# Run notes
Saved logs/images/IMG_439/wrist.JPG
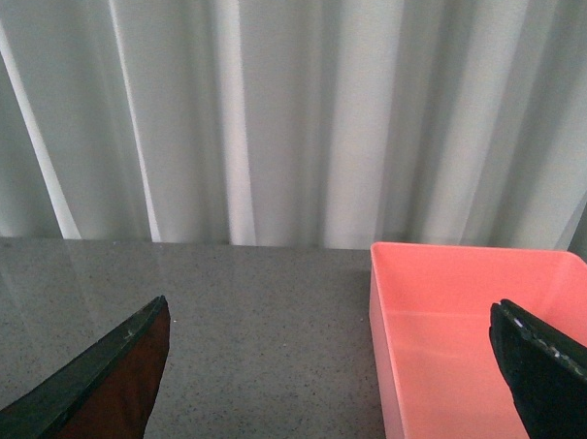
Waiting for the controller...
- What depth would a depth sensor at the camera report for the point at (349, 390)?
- 16.5 inches
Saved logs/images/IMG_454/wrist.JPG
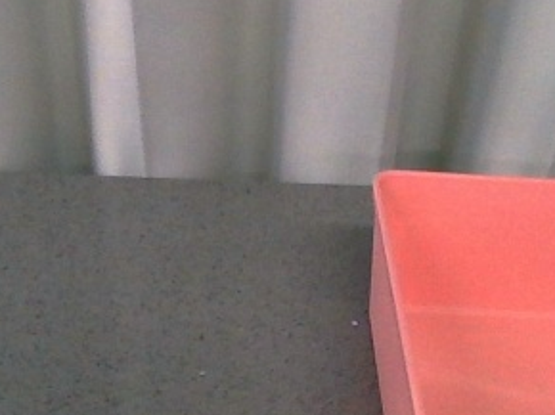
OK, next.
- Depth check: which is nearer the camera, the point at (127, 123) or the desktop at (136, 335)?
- The desktop at (136, 335)
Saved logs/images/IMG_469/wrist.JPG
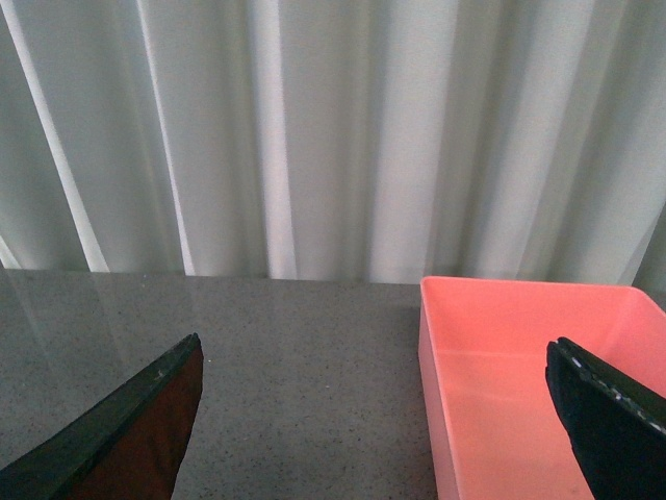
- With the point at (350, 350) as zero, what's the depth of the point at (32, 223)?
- 5.5 inches
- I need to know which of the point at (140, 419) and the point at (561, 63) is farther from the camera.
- The point at (561, 63)
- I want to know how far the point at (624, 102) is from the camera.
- 20.8 inches
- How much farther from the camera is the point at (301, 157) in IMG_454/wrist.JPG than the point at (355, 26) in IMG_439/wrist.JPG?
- 6.9 inches
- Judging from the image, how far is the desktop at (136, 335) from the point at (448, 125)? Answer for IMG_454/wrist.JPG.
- 13.5 inches
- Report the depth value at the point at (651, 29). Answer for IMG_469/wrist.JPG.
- 19.1 inches
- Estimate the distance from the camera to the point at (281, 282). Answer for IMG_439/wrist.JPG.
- 23.0 inches
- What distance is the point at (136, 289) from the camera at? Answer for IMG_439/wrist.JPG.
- 22.3 inches
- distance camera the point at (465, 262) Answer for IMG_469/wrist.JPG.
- 26.7 inches
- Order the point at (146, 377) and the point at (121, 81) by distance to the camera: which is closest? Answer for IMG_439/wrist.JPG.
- The point at (146, 377)
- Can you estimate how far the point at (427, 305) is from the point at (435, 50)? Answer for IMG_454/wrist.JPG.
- 8.7 inches
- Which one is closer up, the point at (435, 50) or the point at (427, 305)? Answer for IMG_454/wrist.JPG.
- The point at (427, 305)
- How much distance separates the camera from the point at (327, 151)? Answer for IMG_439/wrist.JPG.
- 23.7 inches
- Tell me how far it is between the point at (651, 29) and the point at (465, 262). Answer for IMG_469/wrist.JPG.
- 14.7 inches
